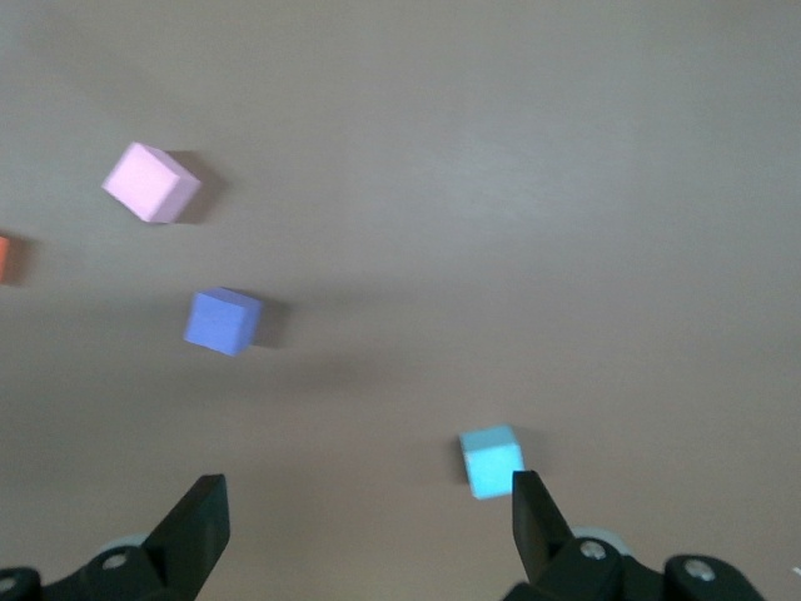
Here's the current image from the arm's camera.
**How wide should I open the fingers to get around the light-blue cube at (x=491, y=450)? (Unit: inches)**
Somewhere near 2.6 inches.

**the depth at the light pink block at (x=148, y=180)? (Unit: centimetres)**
It's 52.9 centimetres away.

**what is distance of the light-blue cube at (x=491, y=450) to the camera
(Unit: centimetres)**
Depth: 57.3 centimetres.

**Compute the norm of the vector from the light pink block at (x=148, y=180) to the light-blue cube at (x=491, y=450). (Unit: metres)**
I'd say 0.495 metres.

